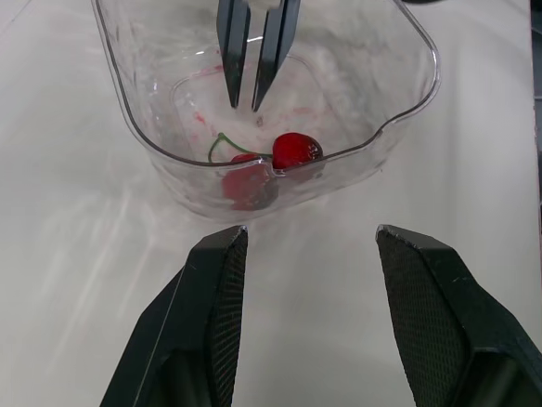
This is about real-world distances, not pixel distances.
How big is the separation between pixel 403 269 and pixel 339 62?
0.227 metres

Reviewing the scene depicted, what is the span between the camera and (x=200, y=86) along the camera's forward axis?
258mm

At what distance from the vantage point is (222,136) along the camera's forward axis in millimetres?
241

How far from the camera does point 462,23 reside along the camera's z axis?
31.3cm

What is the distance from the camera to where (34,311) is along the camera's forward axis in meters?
0.185

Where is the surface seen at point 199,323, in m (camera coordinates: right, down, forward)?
(-0.012, 0.020, 0.061)

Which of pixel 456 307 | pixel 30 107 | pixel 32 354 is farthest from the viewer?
pixel 30 107

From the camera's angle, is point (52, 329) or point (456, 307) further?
point (52, 329)

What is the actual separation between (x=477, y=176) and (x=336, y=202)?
102 millimetres

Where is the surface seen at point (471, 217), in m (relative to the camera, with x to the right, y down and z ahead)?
(0.127, 0.009, 0.227)

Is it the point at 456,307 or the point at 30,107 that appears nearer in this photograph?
the point at 456,307

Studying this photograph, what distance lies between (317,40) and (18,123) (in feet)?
0.705

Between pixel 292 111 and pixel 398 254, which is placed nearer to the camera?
pixel 398 254

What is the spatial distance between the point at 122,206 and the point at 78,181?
32 mm

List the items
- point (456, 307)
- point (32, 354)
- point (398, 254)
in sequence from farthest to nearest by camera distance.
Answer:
point (32, 354) > point (398, 254) > point (456, 307)

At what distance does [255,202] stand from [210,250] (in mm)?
141

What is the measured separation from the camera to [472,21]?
1.037 feet

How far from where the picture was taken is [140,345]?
0.061 metres

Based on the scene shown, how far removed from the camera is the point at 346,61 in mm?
276

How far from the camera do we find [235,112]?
0.823ft

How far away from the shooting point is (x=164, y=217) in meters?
0.212

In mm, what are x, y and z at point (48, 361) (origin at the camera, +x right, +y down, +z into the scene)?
(-106, 76, 175)

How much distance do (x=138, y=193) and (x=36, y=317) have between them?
3.20 inches
